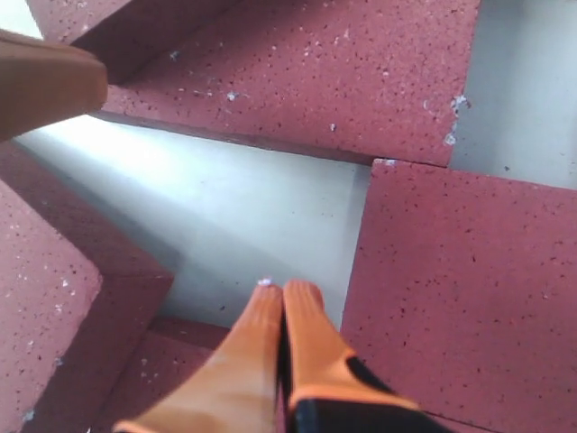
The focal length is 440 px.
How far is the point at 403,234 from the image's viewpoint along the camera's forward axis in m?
0.225

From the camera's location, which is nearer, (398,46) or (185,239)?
(398,46)

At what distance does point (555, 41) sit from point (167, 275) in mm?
262

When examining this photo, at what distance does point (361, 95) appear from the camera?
0.235 m

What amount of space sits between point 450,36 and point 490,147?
76 millimetres

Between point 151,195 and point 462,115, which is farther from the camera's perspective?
point 151,195

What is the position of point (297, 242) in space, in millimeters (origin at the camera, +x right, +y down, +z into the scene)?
(7, 28, 286)

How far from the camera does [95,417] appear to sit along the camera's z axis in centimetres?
24.6

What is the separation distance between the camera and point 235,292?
29.1 centimetres

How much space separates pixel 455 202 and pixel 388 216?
33mm

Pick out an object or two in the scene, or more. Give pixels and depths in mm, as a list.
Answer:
- flat brick (468, 271): 217 mm

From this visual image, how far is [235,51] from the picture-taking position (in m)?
0.252

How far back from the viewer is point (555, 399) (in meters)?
0.206

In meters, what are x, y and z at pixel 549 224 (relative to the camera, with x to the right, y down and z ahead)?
(0.124, 0.012, 0.212)

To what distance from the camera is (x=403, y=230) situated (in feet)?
0.738

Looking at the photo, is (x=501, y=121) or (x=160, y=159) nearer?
(x=501, y=121)

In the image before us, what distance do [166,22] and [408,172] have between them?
0.152 metres

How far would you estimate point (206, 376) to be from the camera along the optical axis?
73mm
